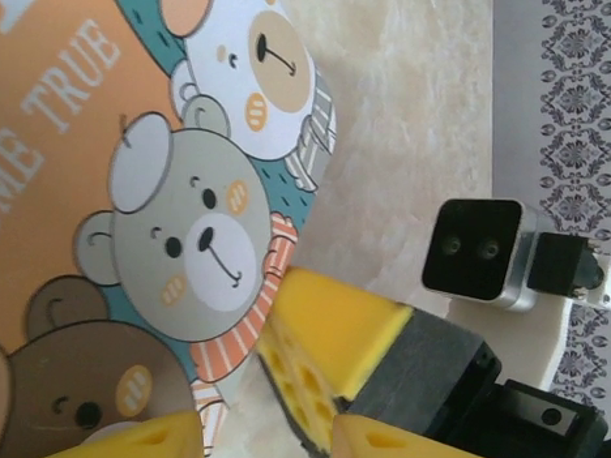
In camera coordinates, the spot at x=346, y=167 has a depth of 30.6 centimeters.
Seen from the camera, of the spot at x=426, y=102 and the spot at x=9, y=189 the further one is the spot at x=426, y=102.
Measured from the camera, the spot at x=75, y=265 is 7.8 centimeters away.
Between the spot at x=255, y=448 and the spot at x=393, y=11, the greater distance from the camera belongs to the spot at x=393, y=11.
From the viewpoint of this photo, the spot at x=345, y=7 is 30.2 centimeters away.
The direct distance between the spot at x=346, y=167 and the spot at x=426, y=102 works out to 14.0 centimeters.
